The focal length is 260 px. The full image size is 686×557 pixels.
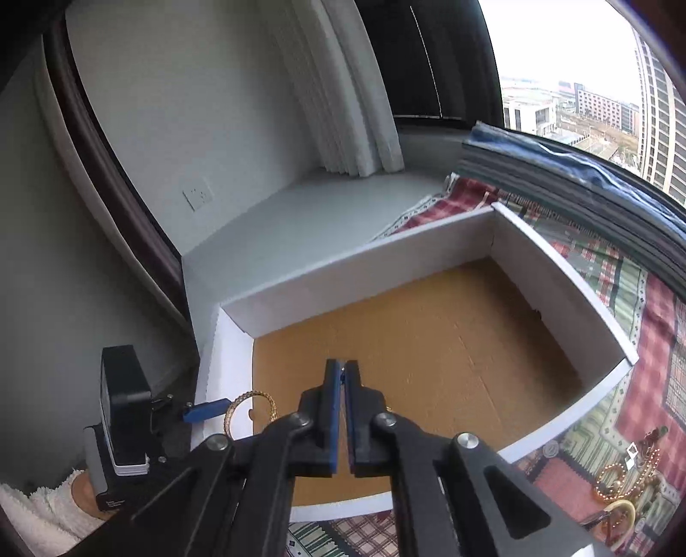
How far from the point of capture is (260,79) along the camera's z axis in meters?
0.668

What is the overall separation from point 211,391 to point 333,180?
0.788 metres

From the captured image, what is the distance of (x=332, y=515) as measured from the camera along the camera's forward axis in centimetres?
15.6

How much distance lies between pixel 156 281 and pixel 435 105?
1054mm

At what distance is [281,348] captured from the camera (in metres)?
0.420

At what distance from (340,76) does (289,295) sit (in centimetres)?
64.2

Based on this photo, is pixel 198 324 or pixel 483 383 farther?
pixel 198 324

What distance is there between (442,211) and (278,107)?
71.7 cm

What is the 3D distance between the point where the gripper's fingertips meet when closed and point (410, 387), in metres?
0.217

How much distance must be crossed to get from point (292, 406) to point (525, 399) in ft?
1.014

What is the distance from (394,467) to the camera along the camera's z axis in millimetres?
64

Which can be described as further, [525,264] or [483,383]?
[525,264]

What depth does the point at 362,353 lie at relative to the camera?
368 mm

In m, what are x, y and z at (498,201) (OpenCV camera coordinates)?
(0.361, -0.216, 0.487)

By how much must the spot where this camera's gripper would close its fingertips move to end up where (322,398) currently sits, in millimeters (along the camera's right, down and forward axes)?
(-7, 2, -35)

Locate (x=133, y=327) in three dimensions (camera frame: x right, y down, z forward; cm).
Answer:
(-103.9, 15.6, 102.8)

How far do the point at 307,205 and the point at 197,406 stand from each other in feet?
2.236

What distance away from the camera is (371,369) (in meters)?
0.346

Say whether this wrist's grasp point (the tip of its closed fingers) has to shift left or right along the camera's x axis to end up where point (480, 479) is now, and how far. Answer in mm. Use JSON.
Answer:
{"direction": "right", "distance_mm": 36}

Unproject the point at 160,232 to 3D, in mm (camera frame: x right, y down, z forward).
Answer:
(-637, -228, 764)

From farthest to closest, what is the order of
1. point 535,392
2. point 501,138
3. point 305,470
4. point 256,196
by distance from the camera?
point 256,196 > point 501,138 > point 535,392 > point 305,470

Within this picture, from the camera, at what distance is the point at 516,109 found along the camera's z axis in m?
0.449

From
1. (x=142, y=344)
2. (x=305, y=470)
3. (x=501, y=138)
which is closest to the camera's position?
(x=305, y=470)

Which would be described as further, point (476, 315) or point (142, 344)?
point (142, 344)

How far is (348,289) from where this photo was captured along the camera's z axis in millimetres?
412

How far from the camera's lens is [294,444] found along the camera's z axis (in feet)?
0.238

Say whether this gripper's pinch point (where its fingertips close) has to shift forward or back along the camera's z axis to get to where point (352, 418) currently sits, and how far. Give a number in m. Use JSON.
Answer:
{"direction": "back", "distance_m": 0.045}
